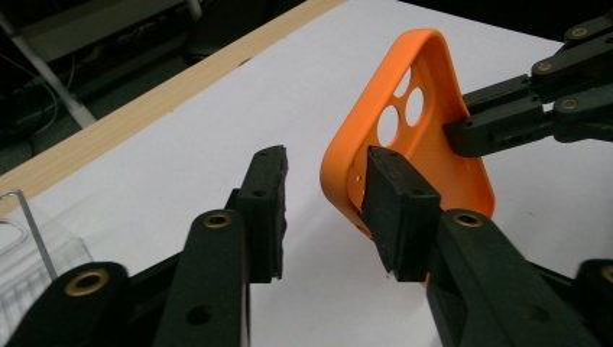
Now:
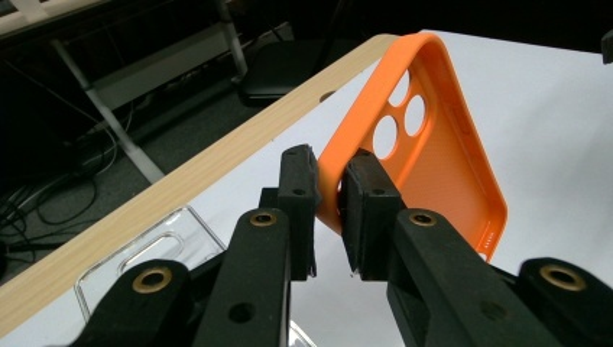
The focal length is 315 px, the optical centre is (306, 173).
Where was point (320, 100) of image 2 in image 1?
[238, 65]
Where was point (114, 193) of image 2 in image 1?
hidden
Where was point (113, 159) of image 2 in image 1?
[54, 118]
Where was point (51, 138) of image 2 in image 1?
out of view
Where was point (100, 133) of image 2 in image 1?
[39, 88]
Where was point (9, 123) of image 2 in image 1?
out of view
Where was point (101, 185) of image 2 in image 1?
[40, 146]
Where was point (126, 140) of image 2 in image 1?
[67, 97]
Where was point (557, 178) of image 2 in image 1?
hidden
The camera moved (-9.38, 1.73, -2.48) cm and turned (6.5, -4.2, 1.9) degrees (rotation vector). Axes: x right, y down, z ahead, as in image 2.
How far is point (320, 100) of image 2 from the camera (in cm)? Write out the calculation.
In image 1: (238, 65)
Lens distortion: small
Without the rotation = (238, 65) rotated by (-6.5, 4.2, -1.9) degrees = (261, 107)
Shift in x = 261 - 320 = -59 px
Pixels from centre = 261 - 306 = -45 px
Depth = (focal length * move right - pixels from centre * move ahead) / shift = (315 * (-9.38) - (-45) * (-2.48)) / (-59) = (-2954.7 - 111.6) / (-59) = -3066.3 / (-59) = 52.0 cm
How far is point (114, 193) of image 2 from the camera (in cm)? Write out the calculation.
In image 1: hidden, so can't triangulate
Estimated depth ~ 142.0 cm
